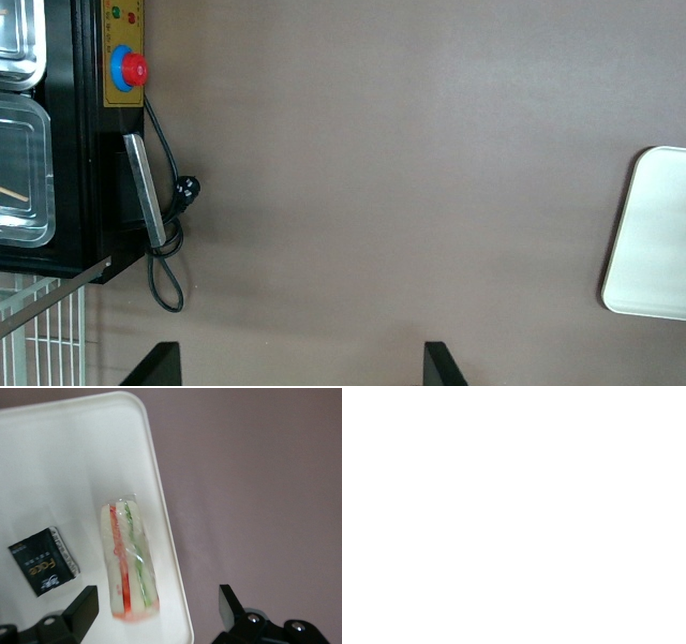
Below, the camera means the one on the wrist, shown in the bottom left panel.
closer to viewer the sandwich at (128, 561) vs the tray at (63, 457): The sandwich.
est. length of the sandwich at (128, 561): 13.1 cm.
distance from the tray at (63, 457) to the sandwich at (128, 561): 17.9 cm.
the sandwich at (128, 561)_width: 4.8 cm.
